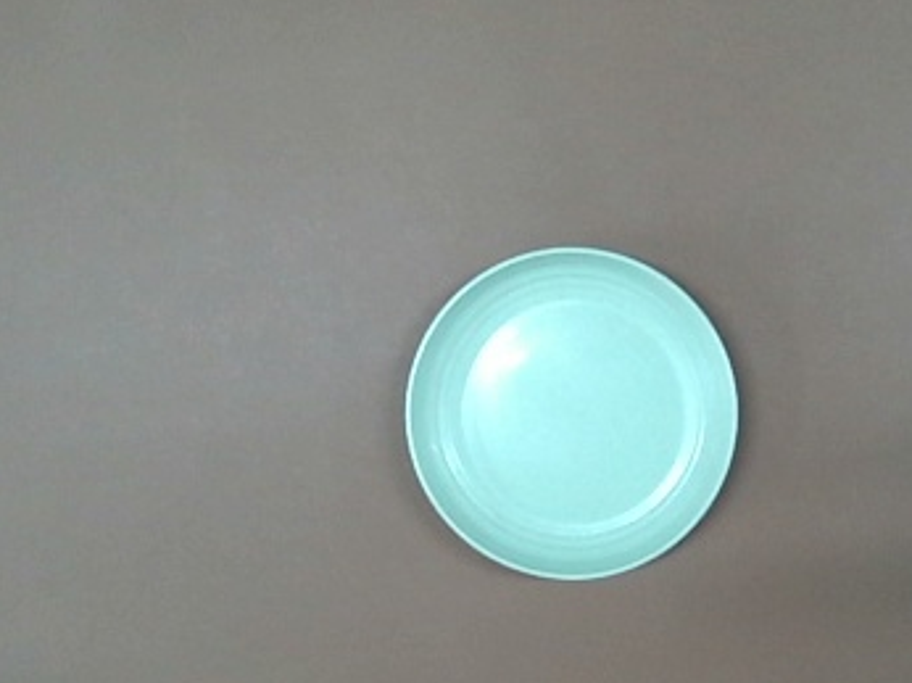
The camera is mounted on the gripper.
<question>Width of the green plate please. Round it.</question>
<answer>~20 cm.</answer>
